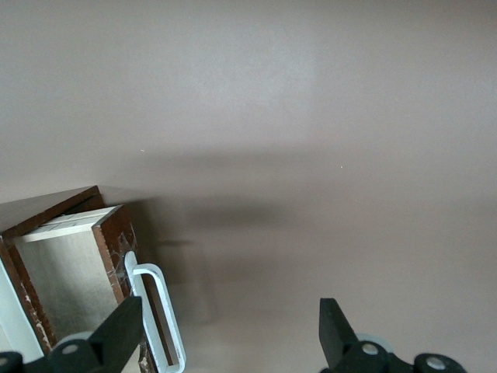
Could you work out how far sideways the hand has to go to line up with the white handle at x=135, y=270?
Just about 13.1 cm left.
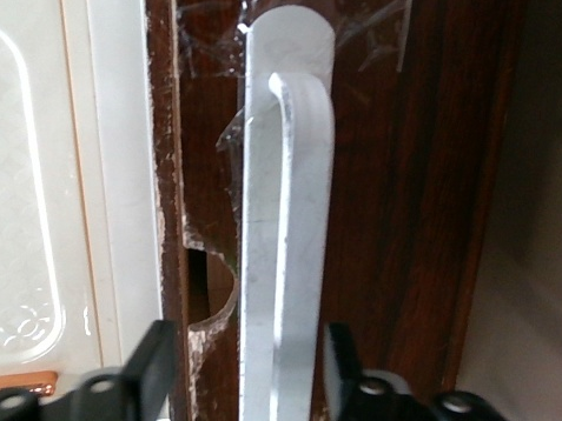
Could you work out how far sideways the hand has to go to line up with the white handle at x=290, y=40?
Just about 1.7 cm right.
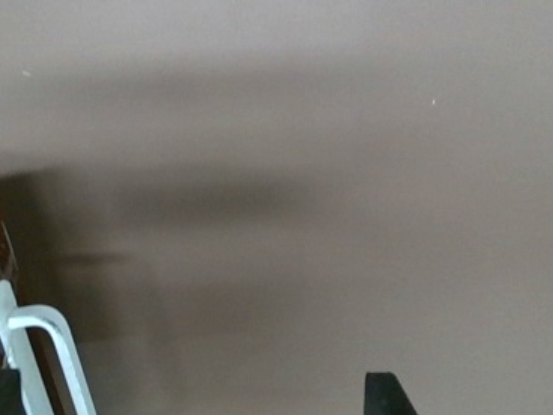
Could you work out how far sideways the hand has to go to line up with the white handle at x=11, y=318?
Just about 12.2 cm left.
